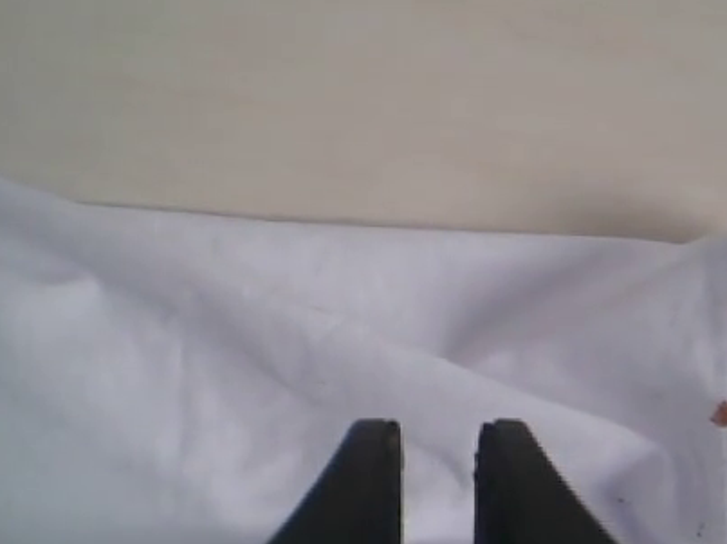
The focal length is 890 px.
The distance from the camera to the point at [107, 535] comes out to 270 millimetres.
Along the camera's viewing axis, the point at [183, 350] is 277 millimetres out.
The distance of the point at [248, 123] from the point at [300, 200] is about 32 millimetres.
